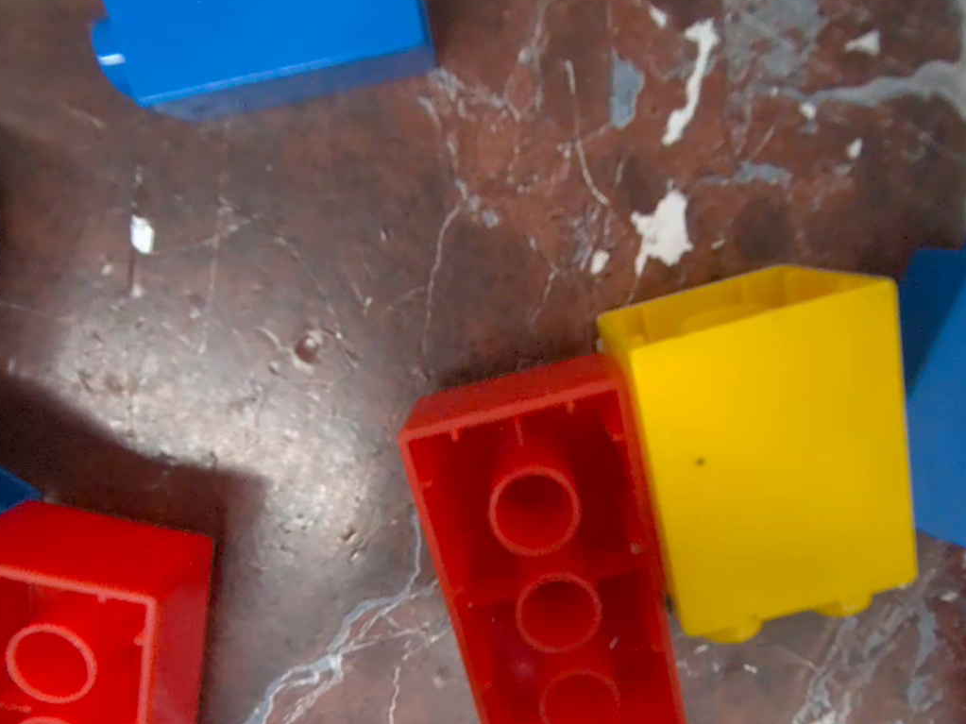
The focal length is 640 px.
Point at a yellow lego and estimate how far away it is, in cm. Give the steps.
Position in the image: (762, 362)
Edge pixels: (652, 484), (905, 414)
Apparent size = sqrt((905 - 652)^2 + (484 - 414)^2) = 263 px
True size: about 3.2 cm
Distance from the camera = focal length * true size / apparent size = 640 * 3.2 / 263 = 7.8 cm
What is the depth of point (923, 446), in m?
0.097
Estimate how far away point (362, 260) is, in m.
0.103
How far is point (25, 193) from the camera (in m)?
0.099
